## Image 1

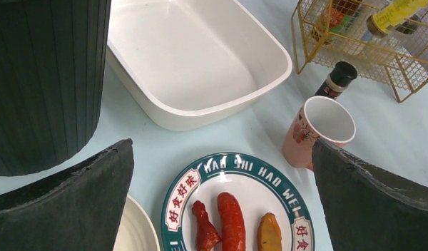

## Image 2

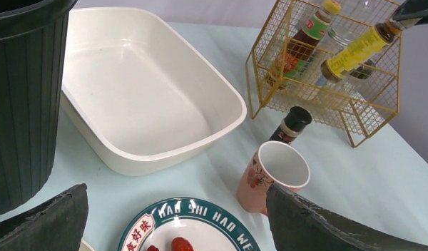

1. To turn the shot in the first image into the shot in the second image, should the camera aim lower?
no
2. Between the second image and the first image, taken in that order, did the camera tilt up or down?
down
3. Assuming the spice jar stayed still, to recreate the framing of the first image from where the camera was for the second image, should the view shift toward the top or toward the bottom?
toward the bottom
